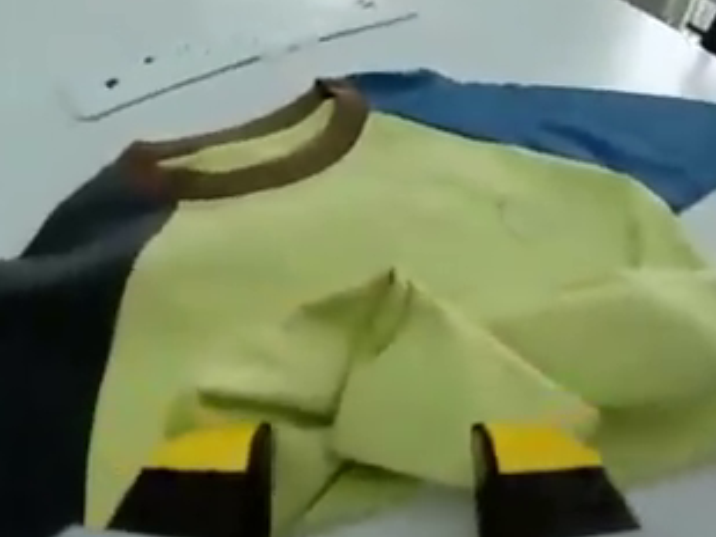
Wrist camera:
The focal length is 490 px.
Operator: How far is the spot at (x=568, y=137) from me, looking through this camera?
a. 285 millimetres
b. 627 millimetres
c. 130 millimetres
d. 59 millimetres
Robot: a.
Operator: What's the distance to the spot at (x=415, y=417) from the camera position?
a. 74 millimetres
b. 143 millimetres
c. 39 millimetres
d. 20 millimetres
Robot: b.
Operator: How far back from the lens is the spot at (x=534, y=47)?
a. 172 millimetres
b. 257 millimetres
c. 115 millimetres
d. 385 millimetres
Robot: d.
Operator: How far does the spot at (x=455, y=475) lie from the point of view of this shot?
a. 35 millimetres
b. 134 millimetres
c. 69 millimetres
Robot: b.
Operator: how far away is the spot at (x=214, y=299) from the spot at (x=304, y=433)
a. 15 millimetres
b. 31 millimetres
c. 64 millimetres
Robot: c.
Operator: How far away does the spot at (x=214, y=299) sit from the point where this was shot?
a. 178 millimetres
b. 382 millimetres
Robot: a.
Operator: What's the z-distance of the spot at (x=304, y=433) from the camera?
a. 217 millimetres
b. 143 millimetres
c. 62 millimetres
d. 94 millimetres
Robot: b.
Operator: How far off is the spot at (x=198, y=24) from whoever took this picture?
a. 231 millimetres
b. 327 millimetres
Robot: b.
